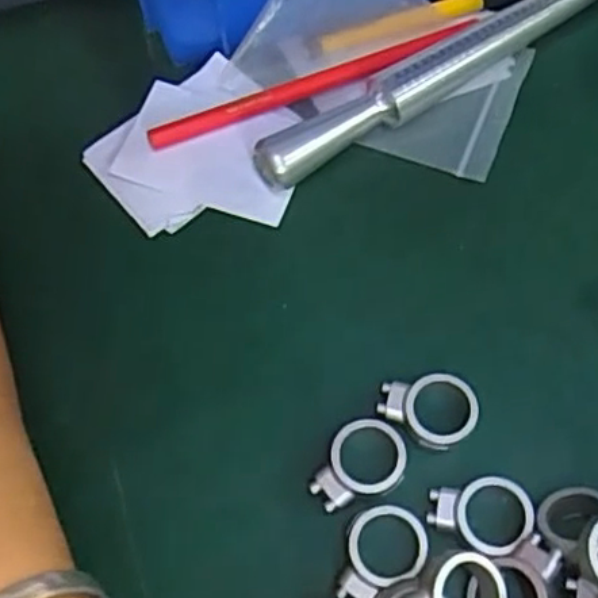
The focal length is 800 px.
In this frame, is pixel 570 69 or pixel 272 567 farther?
pixel 570 69

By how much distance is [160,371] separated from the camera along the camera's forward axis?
0.301 m

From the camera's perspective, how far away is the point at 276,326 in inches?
12.07

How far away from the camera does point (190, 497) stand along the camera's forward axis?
0.277 metres

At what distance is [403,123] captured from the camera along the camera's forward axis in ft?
1.116

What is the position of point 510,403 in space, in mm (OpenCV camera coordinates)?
(76, 38, 282)

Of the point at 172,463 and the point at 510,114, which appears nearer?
the point at 172,463

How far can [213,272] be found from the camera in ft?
1.054

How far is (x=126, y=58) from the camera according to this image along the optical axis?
37.3 centimetres

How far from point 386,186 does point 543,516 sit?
14.8 cm

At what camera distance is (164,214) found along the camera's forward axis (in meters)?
0.329

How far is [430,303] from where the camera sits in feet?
1.008

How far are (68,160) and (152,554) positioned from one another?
171mm

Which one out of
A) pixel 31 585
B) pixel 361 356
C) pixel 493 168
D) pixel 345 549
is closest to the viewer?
pixel 31 585

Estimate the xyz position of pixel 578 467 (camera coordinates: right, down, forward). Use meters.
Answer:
(0.096, 0.058, 0.270)

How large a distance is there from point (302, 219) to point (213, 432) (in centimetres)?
9.4

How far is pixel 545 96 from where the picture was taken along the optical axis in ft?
1.144

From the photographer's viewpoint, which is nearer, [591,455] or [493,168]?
[591,455]

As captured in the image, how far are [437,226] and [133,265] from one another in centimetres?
12.3

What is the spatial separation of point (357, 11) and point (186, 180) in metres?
0.109

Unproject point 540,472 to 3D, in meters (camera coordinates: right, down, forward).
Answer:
(0.083, 0.060, 0.270)

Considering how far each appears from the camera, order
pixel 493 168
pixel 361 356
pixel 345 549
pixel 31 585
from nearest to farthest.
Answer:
1. pixel 31 585
2. pixel 345 549
3. pixel 361 356
4. pixel 493 168

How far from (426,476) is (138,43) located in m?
0.239
